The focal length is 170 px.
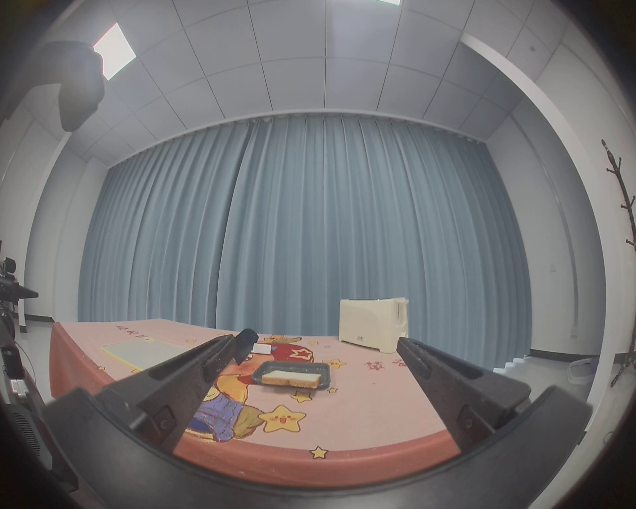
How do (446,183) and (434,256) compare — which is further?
(446,183)

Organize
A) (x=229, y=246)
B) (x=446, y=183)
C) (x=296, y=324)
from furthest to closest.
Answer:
1. (x=446, y=183)
2. (x=229, y=246)
3. (x=296, y=324)

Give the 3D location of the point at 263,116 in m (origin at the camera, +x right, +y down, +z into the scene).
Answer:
(-0.635, -1.627, 1.640)

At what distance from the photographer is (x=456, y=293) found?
1.165m

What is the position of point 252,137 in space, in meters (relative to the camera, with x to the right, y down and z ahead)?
(-0.697, -1.245, 1.550)

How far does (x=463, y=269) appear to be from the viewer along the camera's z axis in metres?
1.203

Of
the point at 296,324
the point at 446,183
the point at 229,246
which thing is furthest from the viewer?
the point at 446,183

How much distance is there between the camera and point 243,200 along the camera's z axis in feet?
4.499

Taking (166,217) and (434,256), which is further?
(166,217)

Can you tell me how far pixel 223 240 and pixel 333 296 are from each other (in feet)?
3.223

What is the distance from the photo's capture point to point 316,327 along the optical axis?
1.134m

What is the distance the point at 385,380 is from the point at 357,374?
63 mm

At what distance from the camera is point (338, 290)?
1.196 metres

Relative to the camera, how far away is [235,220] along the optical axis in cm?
131.6

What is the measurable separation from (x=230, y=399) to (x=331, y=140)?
1.934 metres

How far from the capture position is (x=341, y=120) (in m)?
1.614

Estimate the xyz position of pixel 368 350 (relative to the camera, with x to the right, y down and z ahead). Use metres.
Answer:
(0.156, 0.295, 0.475)

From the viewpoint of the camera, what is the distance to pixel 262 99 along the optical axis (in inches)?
57.29

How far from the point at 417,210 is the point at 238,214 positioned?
1.513 metres

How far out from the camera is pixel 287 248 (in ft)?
4.169

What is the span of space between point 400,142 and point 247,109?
1765mm

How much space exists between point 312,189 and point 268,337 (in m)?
1.174

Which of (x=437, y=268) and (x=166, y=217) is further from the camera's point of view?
(x=166, y=217)
